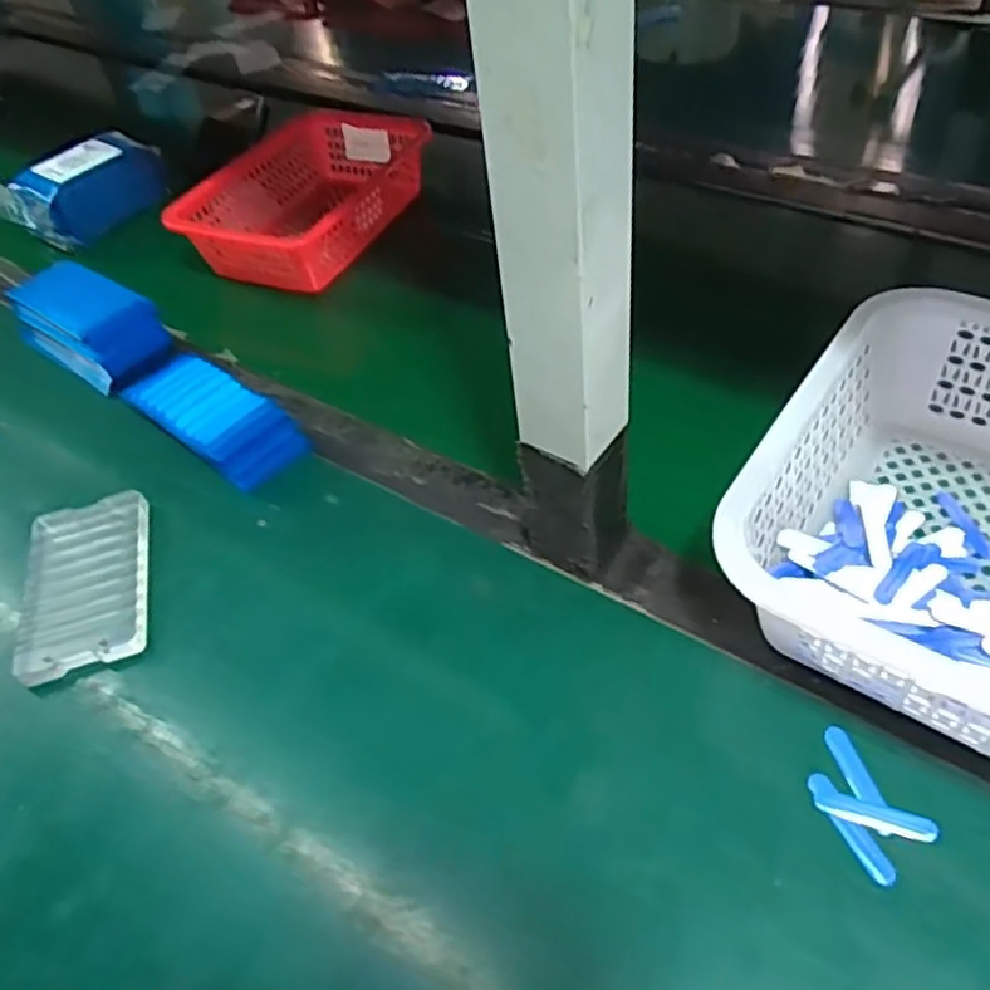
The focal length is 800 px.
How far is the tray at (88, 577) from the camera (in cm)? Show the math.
Endpoints: (61, 509), (60, 680)
True size ≈ 10.3 cm
Size in the image = √((61 − 60)² + (680 − 509)²) = 171 px
Depth = focal length × true size / size in the image = 800 × 10.3 / 171 = 48.2 cm
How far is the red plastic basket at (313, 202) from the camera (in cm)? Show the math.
Endpoints: (215, 272), (427, 122)
True size ≈ 24.5 cm
Size in the image = √((427 − 215)² + (272 − 122)²) = 260 px
Depth = focal length × true size / size in the image = 800 × 24.5 / 260 = 75.4 cm
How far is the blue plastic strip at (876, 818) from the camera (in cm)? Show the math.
Endpoints: (813, 801), (938, 836)
True size ≈ 5.7 cm
Size in the image = √((938 − 813)² + (836 − 801)²) = 130 px
Depth = focal length × true size / size in the image = 800 × 5.7 / 130 = 35.1 cm
